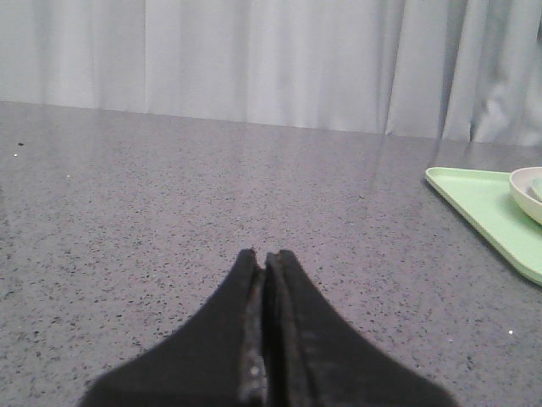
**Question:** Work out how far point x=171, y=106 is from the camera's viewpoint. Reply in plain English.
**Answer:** Somewhere near 75.4 cm.

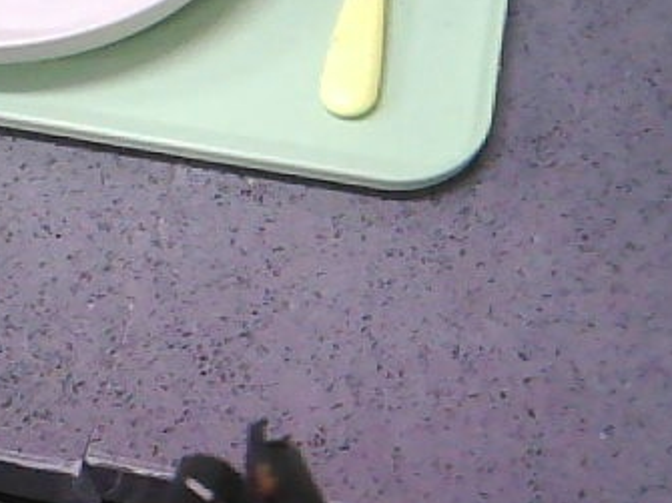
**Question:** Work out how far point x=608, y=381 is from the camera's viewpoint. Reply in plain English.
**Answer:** Somewhere near 32.9 cm.

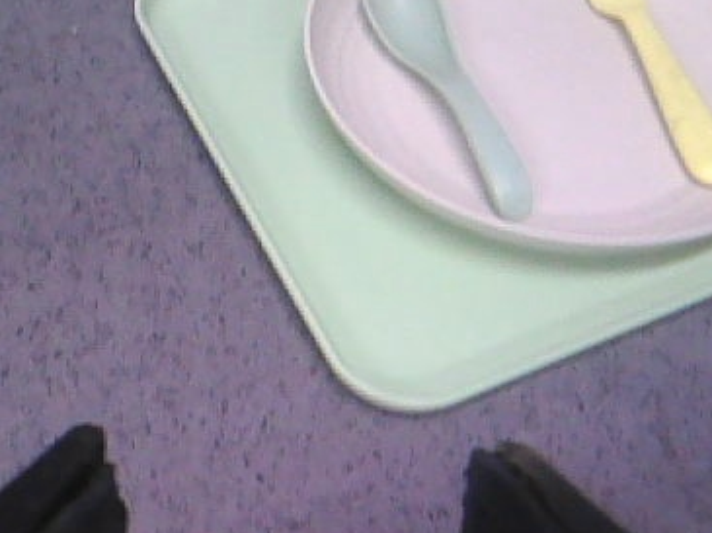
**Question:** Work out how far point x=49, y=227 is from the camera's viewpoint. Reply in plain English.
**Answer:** Somewhere near 37.8 cm.

